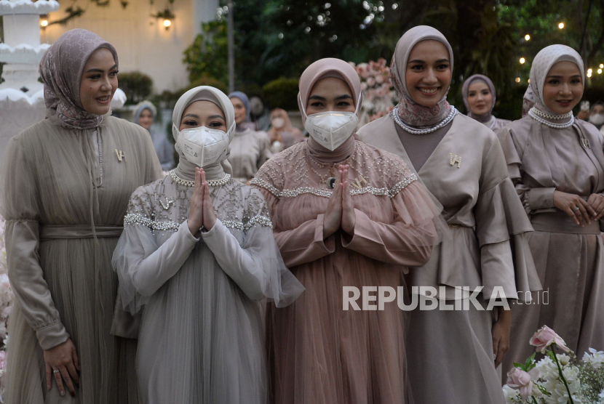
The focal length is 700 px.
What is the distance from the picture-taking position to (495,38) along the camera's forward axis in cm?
1198

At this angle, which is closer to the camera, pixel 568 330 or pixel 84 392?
pixel 84 392

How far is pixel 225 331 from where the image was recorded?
2.95 metres

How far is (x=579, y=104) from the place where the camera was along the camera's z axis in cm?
1337

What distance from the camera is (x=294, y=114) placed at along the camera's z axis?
711 inches

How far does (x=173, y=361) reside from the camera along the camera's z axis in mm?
2912

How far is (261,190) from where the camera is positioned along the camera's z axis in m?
3.25

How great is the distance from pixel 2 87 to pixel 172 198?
3.78 m

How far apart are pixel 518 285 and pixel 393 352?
850mm

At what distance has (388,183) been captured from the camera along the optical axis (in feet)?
10.5

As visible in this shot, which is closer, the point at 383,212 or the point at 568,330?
the point at 383,212

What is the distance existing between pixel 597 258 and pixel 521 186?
670 millimetres

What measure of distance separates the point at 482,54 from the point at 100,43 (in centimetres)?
968

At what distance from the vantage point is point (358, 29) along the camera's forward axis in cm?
2358

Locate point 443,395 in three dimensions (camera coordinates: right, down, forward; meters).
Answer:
(0.66, 0.91, 3.27)

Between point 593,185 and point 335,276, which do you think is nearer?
point 335,276

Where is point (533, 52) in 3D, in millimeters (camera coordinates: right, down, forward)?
(5997, -3882, 18094)

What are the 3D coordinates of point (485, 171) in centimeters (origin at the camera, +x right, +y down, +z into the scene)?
(92, -15, 350)

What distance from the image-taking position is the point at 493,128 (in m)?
6.84

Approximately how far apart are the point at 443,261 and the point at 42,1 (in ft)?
14.7

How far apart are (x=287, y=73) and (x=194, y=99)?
21562mm

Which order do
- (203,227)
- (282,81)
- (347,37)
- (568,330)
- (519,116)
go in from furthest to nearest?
(347,37) → (282,81) → (519,116) → (568,330) → (203,227)

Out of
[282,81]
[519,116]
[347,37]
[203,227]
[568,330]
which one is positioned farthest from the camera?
[347,37]
